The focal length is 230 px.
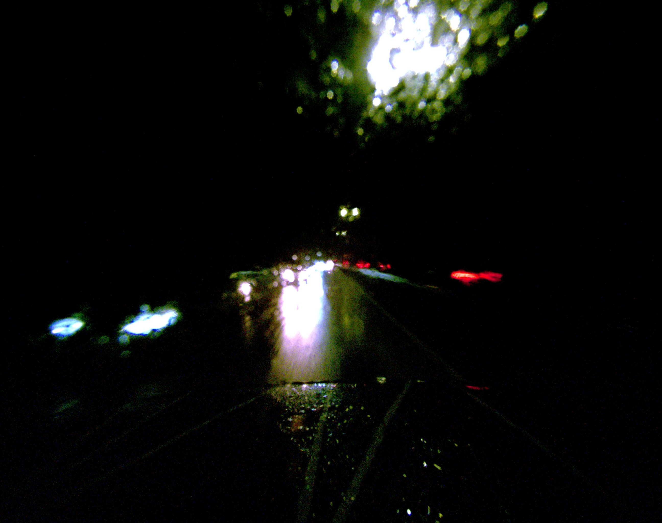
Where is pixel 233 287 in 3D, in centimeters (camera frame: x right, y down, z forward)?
(-289, 68, 678)

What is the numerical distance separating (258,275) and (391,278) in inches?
913

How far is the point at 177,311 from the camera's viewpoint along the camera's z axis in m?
4.35

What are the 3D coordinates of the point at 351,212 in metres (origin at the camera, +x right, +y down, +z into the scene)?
(3.22, -8.87, 40.13)

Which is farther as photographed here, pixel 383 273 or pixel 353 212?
pixel 353 212

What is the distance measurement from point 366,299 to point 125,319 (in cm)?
775

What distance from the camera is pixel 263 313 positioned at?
25.7ft

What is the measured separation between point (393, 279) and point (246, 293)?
727cm

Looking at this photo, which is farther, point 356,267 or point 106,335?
point 356,267

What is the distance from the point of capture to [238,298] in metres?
6.89

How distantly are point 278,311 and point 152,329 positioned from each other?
15.1ft

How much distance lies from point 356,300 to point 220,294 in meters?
5.62

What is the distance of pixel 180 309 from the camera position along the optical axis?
4448 mm

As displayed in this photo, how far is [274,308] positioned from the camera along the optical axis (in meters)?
8.77

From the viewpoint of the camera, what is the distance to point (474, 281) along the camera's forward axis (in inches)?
376

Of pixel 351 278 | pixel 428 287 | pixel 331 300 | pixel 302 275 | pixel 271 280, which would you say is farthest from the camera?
pixel 271 280

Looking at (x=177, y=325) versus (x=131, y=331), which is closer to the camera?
(x=131, y=331)

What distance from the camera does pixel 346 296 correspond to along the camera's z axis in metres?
10.9

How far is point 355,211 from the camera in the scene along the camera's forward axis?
131ft

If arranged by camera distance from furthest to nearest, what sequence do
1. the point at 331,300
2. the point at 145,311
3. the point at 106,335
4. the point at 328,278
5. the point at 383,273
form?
1. the point at 328,278
2. the point at 383,273
3. the point at 331,300
4. the point at 145,311
5. the point at 106,335

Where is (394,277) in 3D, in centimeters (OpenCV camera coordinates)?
(360, 78, 1349)

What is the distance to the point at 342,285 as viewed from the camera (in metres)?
15.4

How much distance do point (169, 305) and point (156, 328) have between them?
2.47 ft
